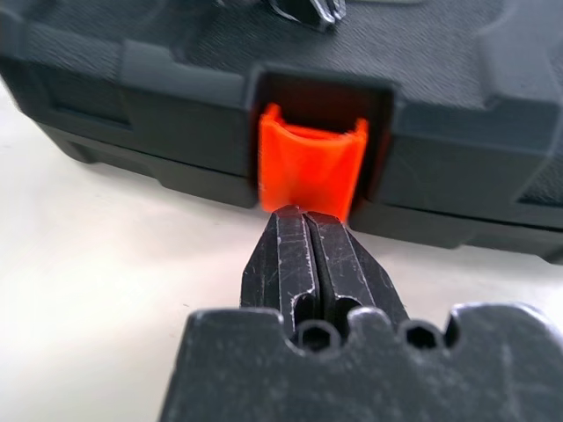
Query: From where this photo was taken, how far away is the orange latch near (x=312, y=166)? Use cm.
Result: 9.5cm
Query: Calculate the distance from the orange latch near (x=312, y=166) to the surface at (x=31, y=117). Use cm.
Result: 10.9cm
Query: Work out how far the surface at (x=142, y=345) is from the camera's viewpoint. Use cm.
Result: 11.4cm
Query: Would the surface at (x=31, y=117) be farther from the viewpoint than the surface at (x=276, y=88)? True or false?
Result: true
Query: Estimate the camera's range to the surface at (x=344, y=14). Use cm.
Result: 10.3cm
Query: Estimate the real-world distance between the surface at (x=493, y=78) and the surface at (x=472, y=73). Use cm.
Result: 0.5cm
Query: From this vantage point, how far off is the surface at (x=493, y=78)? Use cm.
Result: 8.7cm
